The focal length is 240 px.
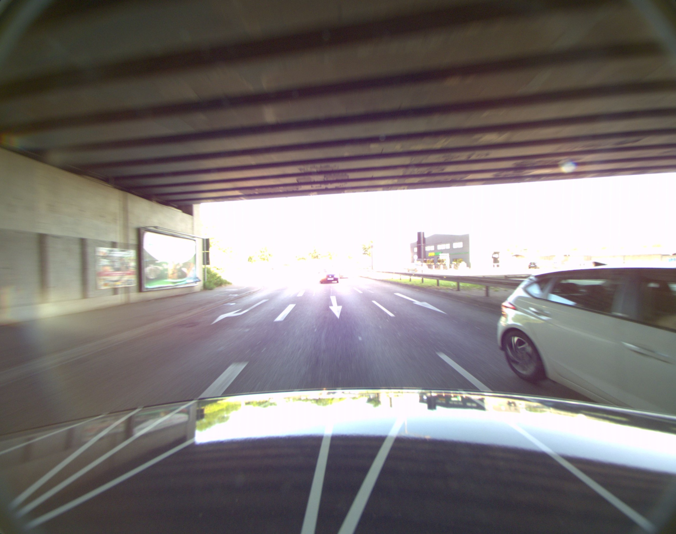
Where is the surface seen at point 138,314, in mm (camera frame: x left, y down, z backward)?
(6920, 1541, -8179)

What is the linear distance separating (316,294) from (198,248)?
7643 millimetres

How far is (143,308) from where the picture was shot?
9.16 metres

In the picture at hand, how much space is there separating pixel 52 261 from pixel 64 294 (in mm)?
1048

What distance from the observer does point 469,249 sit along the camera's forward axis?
158ft

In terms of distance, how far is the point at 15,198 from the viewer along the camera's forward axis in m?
6.26

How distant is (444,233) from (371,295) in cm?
4737

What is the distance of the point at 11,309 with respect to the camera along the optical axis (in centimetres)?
612

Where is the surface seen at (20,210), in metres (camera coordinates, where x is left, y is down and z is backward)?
(8.52, -1.59, -6.34)

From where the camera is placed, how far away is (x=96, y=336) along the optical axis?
5.61 meters

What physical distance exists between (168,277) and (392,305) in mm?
10740

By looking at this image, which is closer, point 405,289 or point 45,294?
point 45,294

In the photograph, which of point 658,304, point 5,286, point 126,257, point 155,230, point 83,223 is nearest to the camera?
point 658,304

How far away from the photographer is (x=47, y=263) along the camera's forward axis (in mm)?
6898

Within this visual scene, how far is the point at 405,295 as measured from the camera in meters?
11.9

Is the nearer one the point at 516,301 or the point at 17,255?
the point at 516,301

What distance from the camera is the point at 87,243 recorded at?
26.4 ft

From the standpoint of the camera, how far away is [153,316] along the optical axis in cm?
780

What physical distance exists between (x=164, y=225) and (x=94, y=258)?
383cm

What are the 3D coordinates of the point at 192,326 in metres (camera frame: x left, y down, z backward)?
(4.42, 1.71, -7.12)

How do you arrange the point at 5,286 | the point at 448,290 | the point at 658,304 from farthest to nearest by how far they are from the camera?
the point at 448,290 → the point at 5,286 → the point at 658,304

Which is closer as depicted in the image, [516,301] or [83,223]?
[516,301]

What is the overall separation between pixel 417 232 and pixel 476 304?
845 cm
